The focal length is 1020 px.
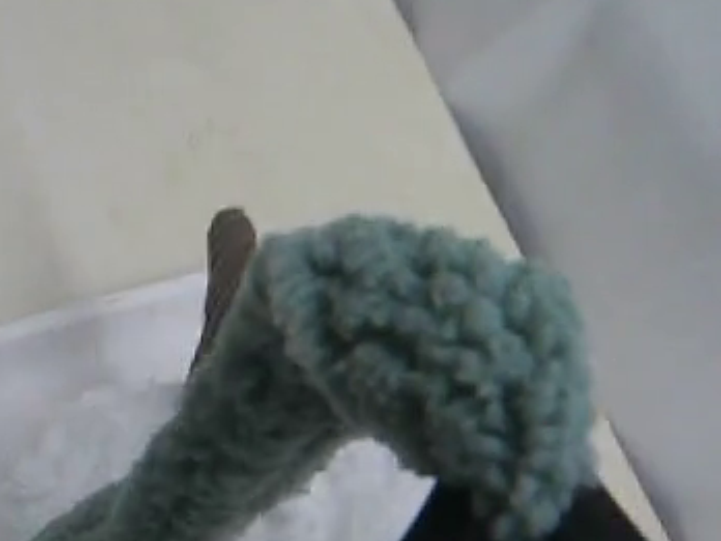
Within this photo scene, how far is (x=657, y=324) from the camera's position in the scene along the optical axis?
1.666 ft

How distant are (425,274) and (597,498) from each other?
1.33 inches

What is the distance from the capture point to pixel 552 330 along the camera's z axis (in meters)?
0.115

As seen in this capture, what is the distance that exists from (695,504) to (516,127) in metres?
0.221

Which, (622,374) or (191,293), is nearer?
(191,293)

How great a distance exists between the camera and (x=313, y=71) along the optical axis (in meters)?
0.526

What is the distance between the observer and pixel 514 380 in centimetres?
11.1

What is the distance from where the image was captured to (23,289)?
39.6 cm

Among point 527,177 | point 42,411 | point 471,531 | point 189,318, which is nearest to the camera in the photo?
point 471,531

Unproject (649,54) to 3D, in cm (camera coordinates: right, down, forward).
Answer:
(13.6, -10.2, 47.3)

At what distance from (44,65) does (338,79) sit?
0.150 m

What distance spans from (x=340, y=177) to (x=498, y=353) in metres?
0.400

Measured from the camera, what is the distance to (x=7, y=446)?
0.368 m

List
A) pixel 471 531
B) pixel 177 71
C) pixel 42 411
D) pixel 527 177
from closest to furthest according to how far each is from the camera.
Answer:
pixel 471 531 < pixel 42 411 < pixel 177 71 < pixel 527 177

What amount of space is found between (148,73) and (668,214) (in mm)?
250

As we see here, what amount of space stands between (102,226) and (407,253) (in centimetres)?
32.1

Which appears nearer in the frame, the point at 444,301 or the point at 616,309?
the point at 444,301

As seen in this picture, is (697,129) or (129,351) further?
(697,129)

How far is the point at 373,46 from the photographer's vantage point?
55.9cm

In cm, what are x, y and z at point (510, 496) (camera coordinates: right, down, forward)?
(1.5, 2.3, 10.4)

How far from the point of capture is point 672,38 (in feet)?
1.519

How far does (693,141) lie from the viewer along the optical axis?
468 mm

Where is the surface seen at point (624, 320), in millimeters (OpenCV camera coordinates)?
(138, 26, 522)
